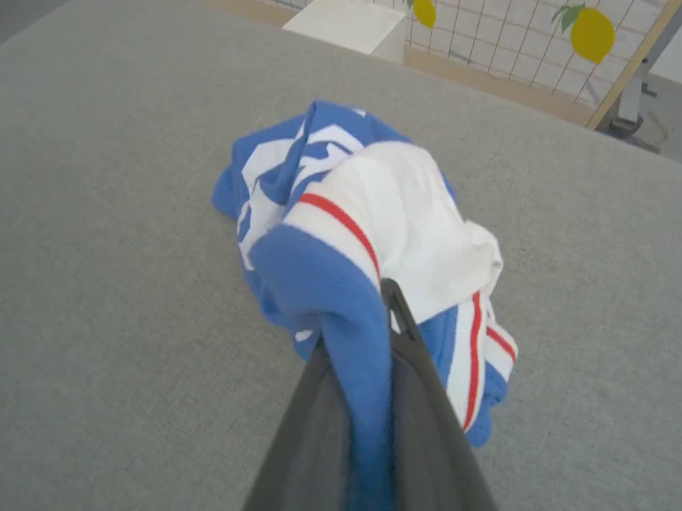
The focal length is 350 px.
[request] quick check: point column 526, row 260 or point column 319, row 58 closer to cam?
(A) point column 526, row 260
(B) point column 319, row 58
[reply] A
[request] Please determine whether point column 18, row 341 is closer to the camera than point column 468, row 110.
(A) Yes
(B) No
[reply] A
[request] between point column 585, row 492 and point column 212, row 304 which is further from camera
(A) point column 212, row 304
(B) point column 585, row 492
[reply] A
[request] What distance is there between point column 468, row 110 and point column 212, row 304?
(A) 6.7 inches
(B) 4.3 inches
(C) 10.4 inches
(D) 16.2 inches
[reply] C
